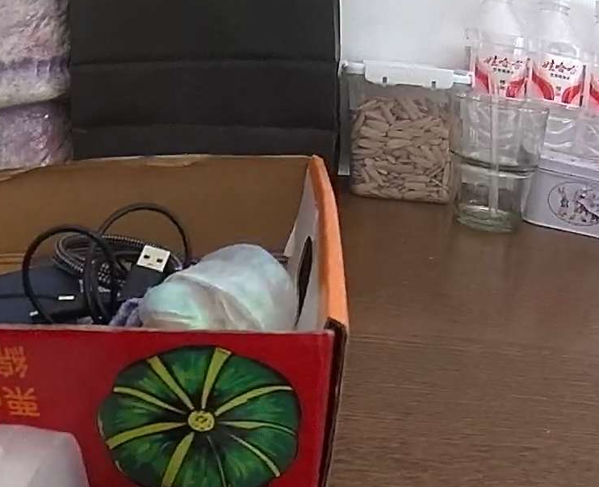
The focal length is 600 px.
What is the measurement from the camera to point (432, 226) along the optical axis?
1.614 feet

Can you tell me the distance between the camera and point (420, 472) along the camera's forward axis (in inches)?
8.16

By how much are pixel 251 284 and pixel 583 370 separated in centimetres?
18.3

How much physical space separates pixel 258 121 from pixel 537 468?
405mm

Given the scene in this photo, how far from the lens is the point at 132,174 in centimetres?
36.9

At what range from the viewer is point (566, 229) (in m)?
0.51

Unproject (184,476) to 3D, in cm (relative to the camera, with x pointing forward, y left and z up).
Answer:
(17.1, 3.5, -7.1)

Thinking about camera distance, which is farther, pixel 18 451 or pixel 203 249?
pixel 203 249

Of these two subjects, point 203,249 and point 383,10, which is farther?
point 383,10

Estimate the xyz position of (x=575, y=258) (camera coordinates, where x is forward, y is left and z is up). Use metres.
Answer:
(0.448, -0.221, -0.003)

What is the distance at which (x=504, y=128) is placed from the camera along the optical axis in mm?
479

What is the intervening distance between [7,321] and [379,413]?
158 mm

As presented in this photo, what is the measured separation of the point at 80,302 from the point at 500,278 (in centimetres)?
27.9

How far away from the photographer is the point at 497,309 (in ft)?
1.14

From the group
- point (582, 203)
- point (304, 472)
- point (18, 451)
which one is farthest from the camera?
point (582, 203)

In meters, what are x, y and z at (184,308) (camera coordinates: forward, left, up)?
(0.213, 0.041, -0.023)

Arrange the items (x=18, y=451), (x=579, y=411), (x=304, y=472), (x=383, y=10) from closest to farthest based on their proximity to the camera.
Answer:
(x=18, y=451) → (x=304, y=472) → (x=579, y=411) → (x=383, y=10)

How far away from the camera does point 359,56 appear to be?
61.9cm

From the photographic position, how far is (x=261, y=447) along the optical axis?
0.548 feet

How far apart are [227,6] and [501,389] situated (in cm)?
40.7

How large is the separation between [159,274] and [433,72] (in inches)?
13.82

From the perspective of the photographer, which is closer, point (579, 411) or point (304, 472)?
point (304, 472)

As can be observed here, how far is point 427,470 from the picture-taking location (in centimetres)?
20.9
